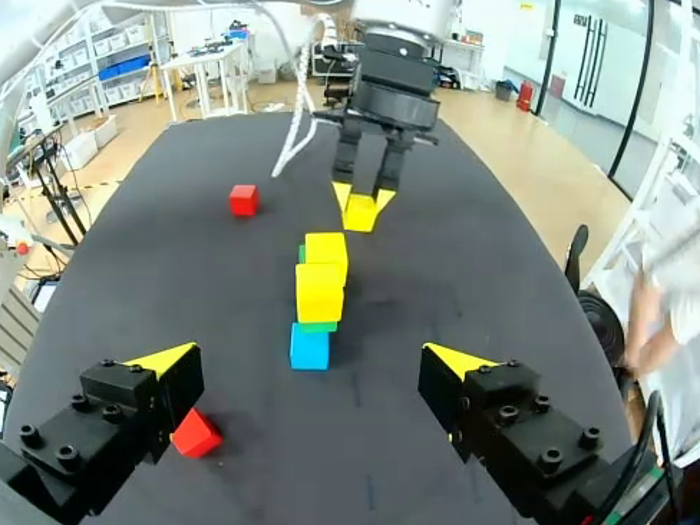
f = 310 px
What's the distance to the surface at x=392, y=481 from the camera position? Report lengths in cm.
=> ~18.5 centimeters.
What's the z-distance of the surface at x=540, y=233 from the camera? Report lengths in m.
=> ~1.615 meters.
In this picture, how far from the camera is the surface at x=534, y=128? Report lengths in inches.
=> ~116.1 inches.
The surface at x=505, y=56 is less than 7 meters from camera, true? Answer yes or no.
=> Yes.
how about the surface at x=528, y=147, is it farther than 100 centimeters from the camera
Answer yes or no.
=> Yes.
